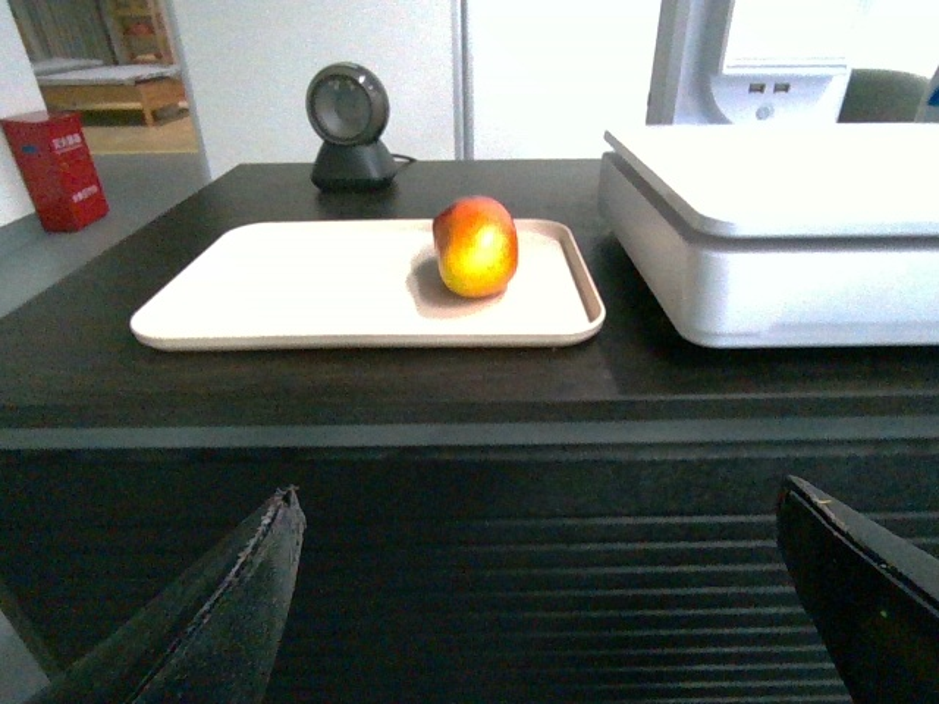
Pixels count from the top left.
Determine how far the end effector tips are from the mango at 477,244. (in cm) No need to be exact.
31
